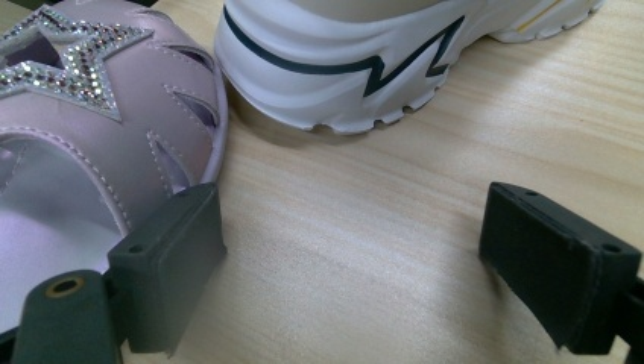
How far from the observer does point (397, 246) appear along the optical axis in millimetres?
102

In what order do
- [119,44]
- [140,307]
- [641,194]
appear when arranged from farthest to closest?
1. [641,194]
2. [119,44]
3. [140,307]

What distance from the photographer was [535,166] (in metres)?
0.114

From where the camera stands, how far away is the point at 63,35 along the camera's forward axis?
8.1 centimetres

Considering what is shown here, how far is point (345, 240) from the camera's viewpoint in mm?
103

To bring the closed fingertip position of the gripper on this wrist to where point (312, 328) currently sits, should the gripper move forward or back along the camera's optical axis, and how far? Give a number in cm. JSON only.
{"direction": "back", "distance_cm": 2.1}

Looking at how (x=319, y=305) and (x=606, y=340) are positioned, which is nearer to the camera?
(x=606, y=340)

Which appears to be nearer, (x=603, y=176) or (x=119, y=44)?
(x=119, y=44)

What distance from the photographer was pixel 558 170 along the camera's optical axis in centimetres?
11.3

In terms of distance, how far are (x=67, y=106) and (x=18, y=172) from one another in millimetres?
47

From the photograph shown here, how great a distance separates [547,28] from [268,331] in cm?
16.2

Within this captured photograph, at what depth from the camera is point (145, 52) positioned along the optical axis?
88 mm

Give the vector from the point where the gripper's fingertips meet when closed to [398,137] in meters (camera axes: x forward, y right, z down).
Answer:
(0.008, 0.019, -0.023)

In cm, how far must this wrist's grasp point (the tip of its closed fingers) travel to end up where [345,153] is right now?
1.7

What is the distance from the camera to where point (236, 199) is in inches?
4.33

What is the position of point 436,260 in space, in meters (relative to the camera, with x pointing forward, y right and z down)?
(0.100, 0.035, 0.024)

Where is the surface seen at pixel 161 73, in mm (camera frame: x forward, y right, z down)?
(89, -43, -29)

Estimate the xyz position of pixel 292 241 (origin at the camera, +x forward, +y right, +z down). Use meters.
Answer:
(0.103, -0.009, 0.019)

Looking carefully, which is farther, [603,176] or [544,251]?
[603,176]

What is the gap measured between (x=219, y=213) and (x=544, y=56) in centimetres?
14.5

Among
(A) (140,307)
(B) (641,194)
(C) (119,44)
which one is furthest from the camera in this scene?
(B) (641,194)

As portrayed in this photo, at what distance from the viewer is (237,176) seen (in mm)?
114

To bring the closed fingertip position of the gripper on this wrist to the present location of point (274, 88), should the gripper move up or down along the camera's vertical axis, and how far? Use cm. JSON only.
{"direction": "up", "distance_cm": 3.6}

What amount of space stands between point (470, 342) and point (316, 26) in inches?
3.78

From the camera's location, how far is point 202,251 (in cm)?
7.6

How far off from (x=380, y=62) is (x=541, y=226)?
0.208 feet

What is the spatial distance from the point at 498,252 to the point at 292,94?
0.240 feet
